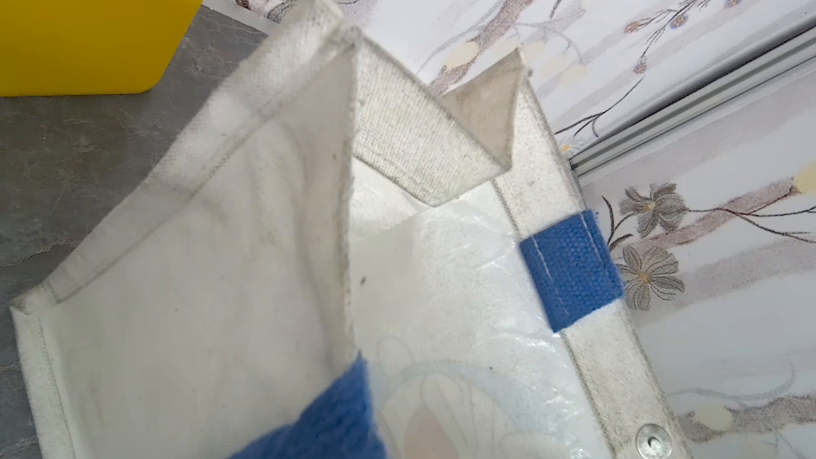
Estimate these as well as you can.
- required jaw opening for the blue strap at <569, 262> (centimetres): 3
- the blue strap at <569, 262> depth (from camera) (centimetres): 20
